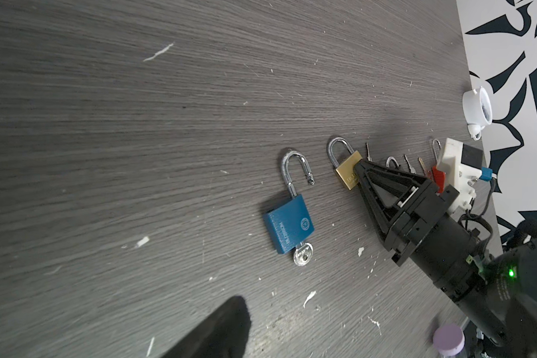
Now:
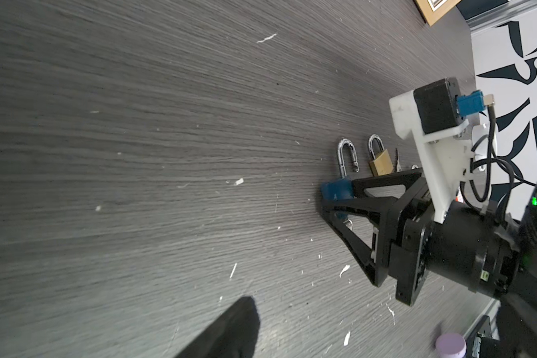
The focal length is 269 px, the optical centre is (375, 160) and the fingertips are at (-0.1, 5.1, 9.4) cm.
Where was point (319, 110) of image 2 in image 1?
[251, 125]
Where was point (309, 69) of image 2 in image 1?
[230, 78]
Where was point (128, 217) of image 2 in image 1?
out of view
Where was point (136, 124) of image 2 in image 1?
out of view
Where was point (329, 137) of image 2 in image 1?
[270, 153]
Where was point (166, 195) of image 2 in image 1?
[27, 289]
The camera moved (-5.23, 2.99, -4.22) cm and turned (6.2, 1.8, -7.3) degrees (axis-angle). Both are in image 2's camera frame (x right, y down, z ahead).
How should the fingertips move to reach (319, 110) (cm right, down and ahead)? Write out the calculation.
In image 1: (251, 125)
Lens distortion: small
With the camera's turn undone = (251, 125) rotated by (-6.2, -1.8, 7.3) degrees = (246, 138)
Parallax in x = 246 − 319 = -73 px
Pixels from centre = 246 − 375 = -129 px
Depth = (focal length × move right − pixels from centre × move ahead) / parallax = (269 × (-5.23) − (-129) × (-4.22)) / (-73) = (-1406.87 − 544.38) / (-73) = -1951.25 / (-73) = 26.7 cm
Right of the camera ≈ -5.6 cm
Down from the camera ≈ -4.7 cm
Offset = (right, down, depth) − fingertips = (-5.6, -4.7, 26.7) − (-0.1, 5.1, 9.4) = (-5.5, -9.8, 17.3) cm
If I closed now, would that point be between the fingertips? no
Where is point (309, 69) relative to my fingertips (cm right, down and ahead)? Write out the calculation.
In image 1: (230, 78)
Lens distortion: small
With the camera's turn undone = (230, 78) rotated by (-6.2, -1.8, 7.3) degrees = (233, 90)
Parallax in x = 233 − 309 = -76 px
Pixels from centre = 233 − 375 = -142 px
Depth = (focal length × move right − pixels from centre × move ahead) / parallax = (269 × (-5.23) − (-142) × (-4.22)) / (-76) = (-1406.87 − 599.24) / (-76) = -2006.11 / (-76) = 26.4 cm
Right of the camera ≈ -6.5 cm
Down from the camera ≈ -8.4 cm
Offset = (right, down, depth) − fingertips = (-6.5, -8.4, 26.4) − (-0.1, 5.1, 9.4) = (-6.4, -13.5, 17.0) cm
If I closed now, would that point be between the fingertips? no
